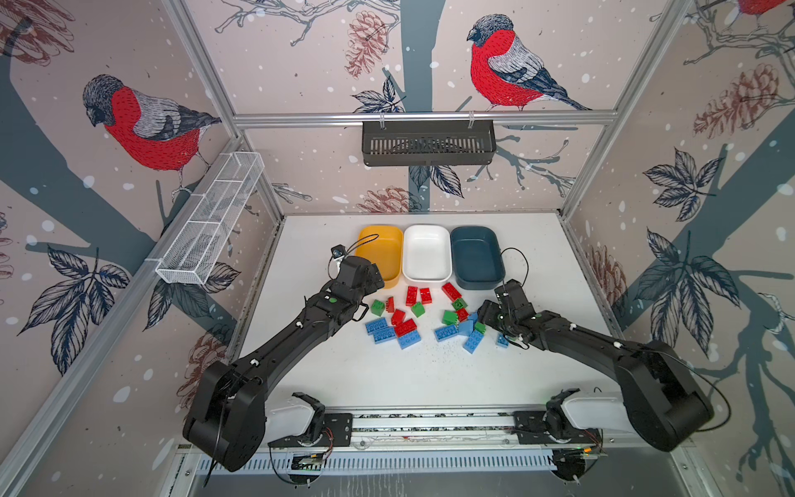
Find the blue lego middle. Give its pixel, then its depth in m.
(443, 333), 0.892 m
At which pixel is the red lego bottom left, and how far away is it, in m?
(408, 326), 0.908 m
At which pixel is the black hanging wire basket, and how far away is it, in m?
(393, 143), 1.082 m
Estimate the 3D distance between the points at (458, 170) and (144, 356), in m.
1.036
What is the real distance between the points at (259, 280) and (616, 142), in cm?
131.5
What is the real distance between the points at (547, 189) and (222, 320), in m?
1.239
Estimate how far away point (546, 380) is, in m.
0.828
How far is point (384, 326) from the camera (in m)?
0.913
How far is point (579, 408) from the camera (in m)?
0.628
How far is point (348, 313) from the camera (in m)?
0.624
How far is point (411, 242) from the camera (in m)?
1.112
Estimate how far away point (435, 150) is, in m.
1.075
